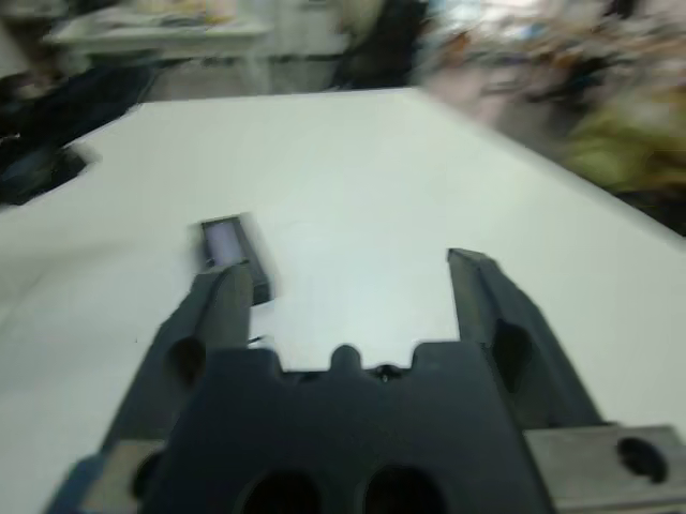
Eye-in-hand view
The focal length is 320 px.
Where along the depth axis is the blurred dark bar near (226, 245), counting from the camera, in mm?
300 millimeters
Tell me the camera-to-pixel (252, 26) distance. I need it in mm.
1233 millimeters
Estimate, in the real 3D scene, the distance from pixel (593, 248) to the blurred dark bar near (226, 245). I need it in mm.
451 millimeters
